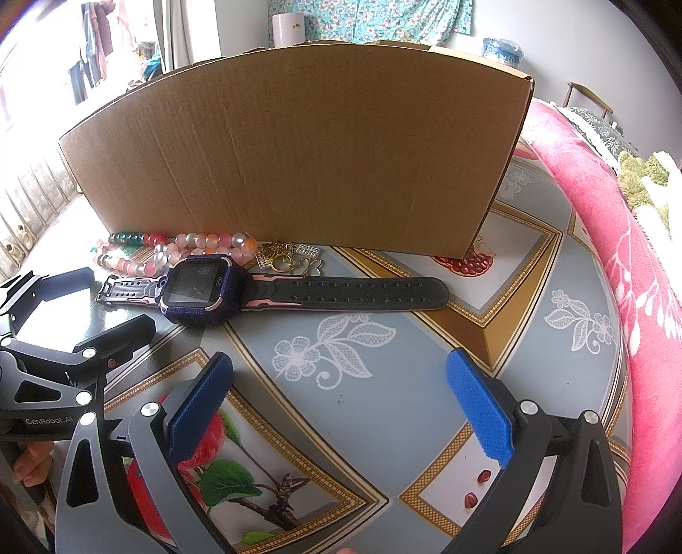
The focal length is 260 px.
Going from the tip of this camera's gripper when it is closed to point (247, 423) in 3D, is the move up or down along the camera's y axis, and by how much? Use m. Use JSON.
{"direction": "down", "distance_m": 0.023}

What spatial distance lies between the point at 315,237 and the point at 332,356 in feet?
0.23

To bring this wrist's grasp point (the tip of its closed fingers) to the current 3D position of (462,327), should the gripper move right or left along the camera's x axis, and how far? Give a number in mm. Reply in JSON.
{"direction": "right", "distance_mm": 62}

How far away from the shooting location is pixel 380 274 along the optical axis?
0.472ft

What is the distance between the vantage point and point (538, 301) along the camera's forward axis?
124 mm

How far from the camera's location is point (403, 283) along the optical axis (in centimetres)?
13.4

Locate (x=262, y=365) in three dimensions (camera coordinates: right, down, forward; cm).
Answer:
(-3.5, 3.7, 11.6)

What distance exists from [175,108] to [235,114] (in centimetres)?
3.3

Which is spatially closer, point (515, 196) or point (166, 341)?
point (166, 341)

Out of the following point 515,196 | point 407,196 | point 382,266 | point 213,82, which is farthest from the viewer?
point 515,196

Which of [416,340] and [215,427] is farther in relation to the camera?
[416,340]

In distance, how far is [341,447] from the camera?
0.09 metres

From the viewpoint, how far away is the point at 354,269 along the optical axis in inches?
5.73

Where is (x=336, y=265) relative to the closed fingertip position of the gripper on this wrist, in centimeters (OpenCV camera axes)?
(-0.2, -4.8, 1.8)

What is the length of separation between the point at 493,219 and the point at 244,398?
19.5cm

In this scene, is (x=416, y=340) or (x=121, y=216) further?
(x=121, y=216)

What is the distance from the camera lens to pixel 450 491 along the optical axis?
77mm

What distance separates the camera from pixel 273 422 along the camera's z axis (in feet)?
0.33

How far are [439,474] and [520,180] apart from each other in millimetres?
251

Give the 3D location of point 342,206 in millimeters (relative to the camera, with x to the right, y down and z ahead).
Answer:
(2, -40, 129)

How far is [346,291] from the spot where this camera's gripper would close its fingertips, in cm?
3.4

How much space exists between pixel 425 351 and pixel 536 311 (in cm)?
7.6

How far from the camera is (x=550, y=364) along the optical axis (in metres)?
0.10

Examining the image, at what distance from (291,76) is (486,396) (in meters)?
0.13

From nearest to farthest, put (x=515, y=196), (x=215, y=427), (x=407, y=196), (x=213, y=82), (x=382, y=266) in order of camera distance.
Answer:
(x=213, y=82), (x=215, y=427), (x=407, y=196), (x=382, y=266), (x=515, y=196)

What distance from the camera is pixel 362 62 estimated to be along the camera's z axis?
0.220 feet

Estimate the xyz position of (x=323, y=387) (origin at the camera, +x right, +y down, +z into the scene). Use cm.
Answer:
(-0.7, 4.4, 10.9)
